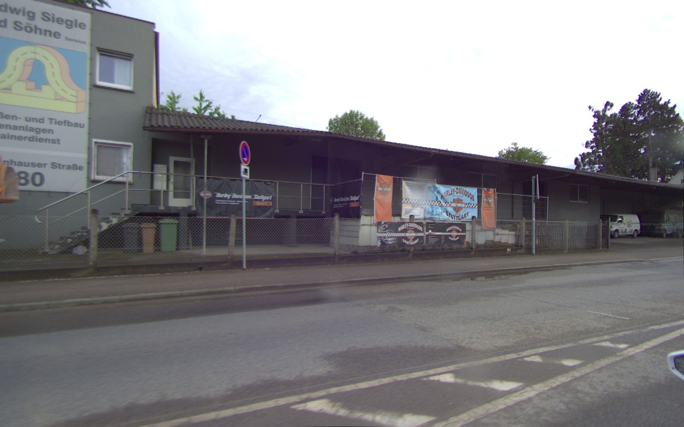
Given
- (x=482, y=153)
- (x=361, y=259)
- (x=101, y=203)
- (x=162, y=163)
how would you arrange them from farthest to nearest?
(x=482, y=153), (x=162, y=163), (x=101, y=203), (x=361, y=259)

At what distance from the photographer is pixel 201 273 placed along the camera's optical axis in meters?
8.37

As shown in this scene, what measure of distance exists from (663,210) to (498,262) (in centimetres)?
3000

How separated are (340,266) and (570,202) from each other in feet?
76.5

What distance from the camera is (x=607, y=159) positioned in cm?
5636

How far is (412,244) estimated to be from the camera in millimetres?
13723

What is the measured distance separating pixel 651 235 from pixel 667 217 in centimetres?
523

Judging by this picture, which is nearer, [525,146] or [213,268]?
[213,268]

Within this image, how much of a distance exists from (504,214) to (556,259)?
9.82 m

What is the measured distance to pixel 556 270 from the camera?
35.4ft

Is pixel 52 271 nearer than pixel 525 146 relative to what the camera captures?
Yes

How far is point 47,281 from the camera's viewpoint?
7.15 m

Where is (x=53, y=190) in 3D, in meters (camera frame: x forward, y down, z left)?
(11.72, -0.81, 9.73)

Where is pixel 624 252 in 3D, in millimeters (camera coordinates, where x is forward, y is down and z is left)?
(16605, 1633, -13250)

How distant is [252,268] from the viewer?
30.2 feet

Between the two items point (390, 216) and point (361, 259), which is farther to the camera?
point (390, 216)

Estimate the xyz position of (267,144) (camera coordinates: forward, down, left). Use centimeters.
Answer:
(1516, -298, 334)

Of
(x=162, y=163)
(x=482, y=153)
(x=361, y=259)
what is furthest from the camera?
(x=482, y=153)

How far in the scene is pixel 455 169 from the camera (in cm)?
2045

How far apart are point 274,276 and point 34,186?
9.37 metres

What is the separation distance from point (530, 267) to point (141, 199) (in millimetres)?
13992

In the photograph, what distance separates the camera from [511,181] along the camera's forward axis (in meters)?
22.6

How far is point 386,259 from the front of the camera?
1136cm
